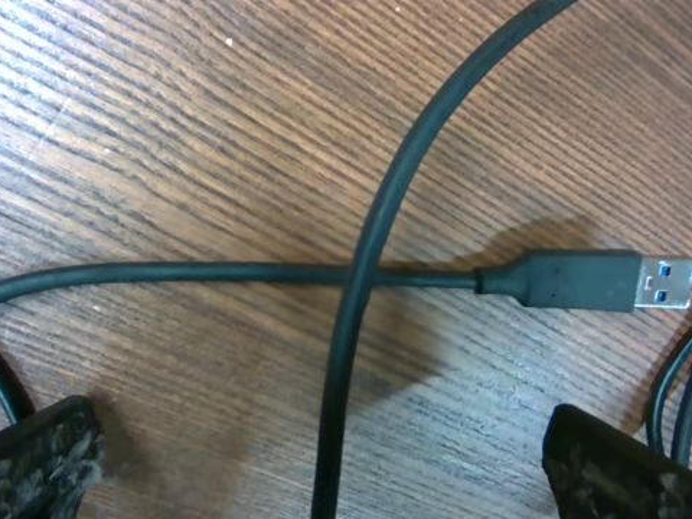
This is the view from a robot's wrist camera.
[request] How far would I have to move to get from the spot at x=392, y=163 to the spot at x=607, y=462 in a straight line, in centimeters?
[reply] 7.0
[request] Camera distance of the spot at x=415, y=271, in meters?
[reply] 0.112
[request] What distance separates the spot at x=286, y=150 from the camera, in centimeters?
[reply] 10.1
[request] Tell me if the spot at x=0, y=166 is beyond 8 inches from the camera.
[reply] no
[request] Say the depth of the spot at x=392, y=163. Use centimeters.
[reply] 10.7
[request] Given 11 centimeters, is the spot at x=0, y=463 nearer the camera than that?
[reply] yes
